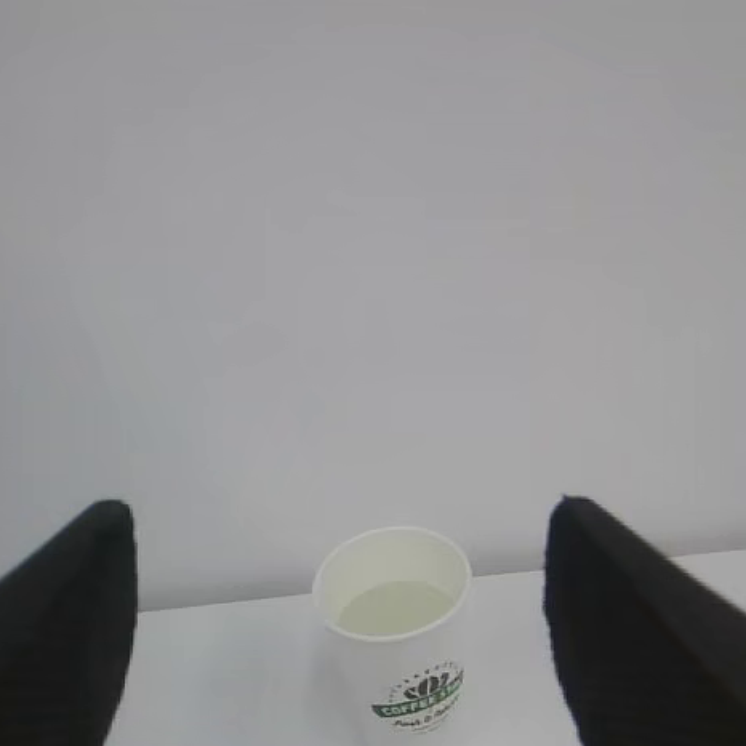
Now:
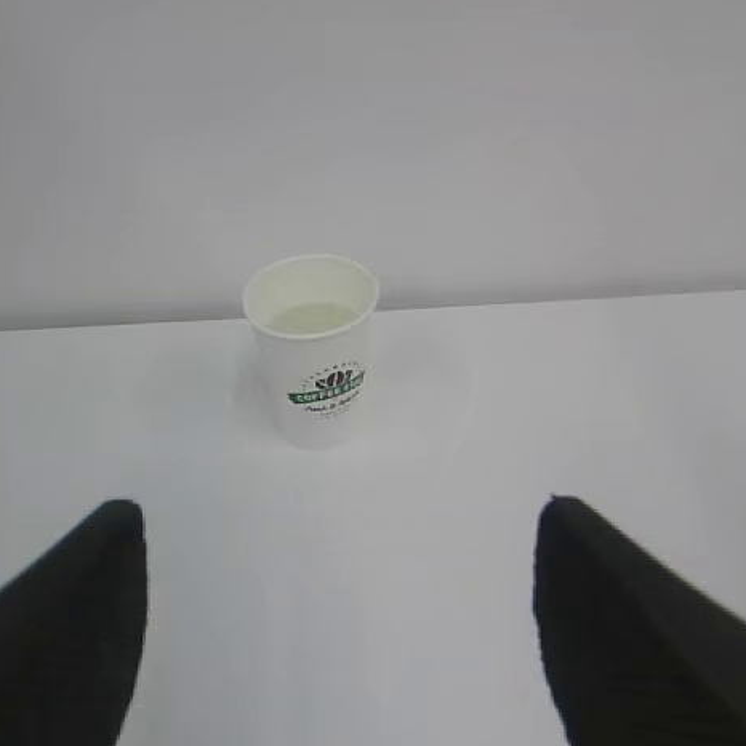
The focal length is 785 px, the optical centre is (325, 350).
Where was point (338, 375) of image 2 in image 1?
[432, 681]
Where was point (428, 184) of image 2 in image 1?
[515, 435]
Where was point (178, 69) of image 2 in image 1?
[242, 336]
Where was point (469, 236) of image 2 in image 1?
[569, 488]
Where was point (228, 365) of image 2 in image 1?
[302, 655]
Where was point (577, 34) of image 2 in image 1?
[663, 272]
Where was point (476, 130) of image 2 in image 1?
[563, 375]
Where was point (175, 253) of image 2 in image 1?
[242, 522]
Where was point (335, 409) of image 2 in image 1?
[430, 722]
